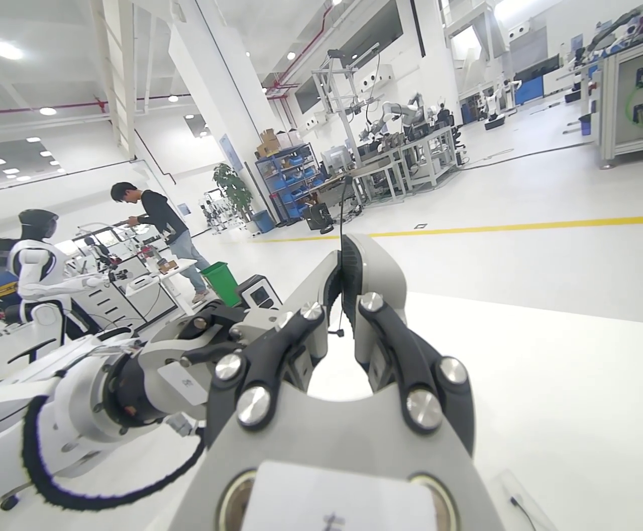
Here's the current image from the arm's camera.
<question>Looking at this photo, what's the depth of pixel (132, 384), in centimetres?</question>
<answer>17.4 cm</answer>
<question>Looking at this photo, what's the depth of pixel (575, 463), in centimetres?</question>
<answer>20.8 cm</answer>
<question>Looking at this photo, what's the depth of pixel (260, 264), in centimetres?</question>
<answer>333.9 cm</answer>
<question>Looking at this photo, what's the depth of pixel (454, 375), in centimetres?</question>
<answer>6.6 cm</answer>
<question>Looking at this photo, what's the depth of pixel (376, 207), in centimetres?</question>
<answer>392.9 cm</answer>
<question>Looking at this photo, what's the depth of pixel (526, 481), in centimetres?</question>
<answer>20.9 cm</answer>
